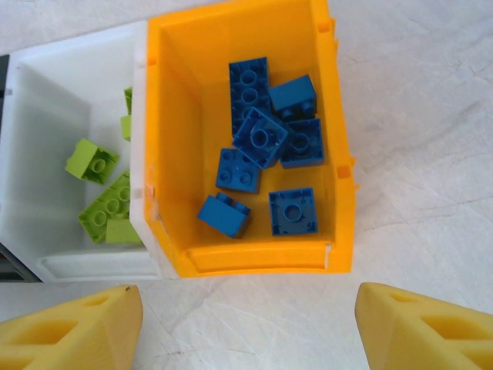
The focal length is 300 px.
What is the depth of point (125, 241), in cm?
23.0
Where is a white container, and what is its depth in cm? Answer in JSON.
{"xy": [46, 116], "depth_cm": 25.1}
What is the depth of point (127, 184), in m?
0.261
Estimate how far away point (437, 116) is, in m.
0.226
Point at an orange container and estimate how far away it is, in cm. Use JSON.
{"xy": [254, 258], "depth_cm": 19.9}
